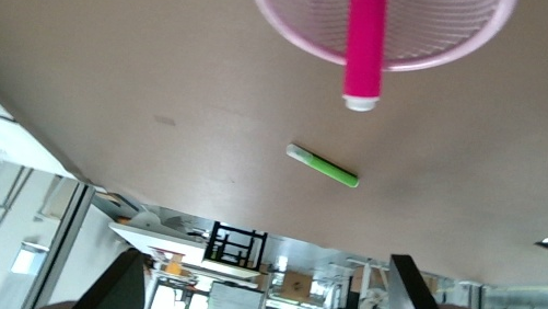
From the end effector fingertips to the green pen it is 0.39 m.
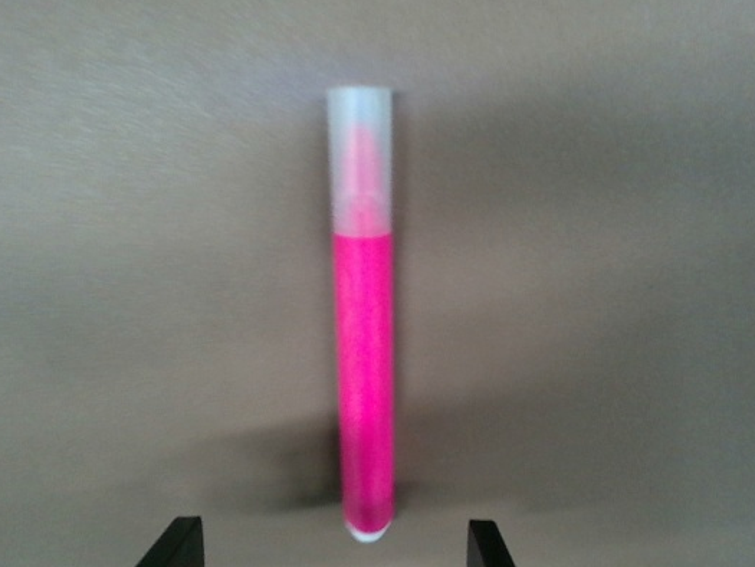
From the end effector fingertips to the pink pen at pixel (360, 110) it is 0.12 m.
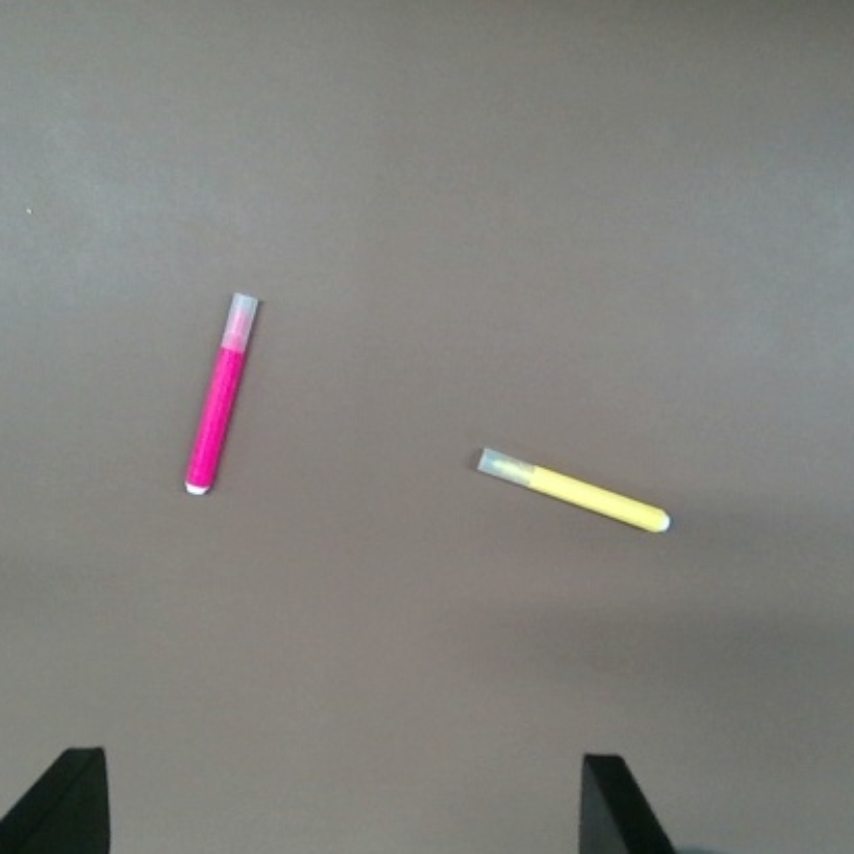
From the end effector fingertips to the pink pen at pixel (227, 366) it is 0.39 m.
